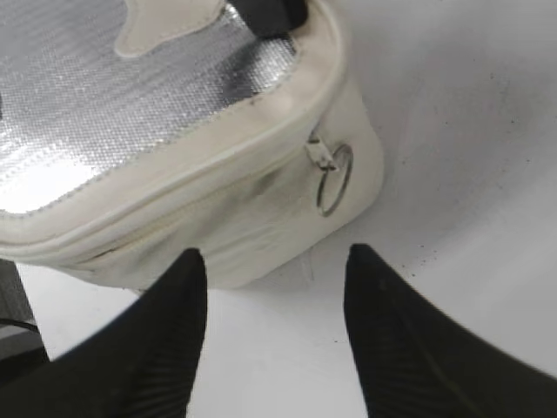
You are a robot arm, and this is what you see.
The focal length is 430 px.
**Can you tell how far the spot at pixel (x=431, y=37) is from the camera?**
Around 241 mm.

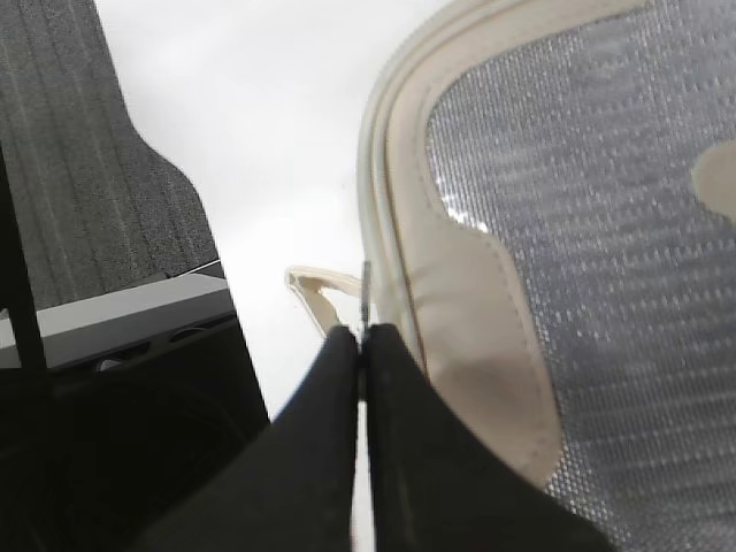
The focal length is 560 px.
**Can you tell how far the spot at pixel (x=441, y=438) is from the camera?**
Around 78 mm.

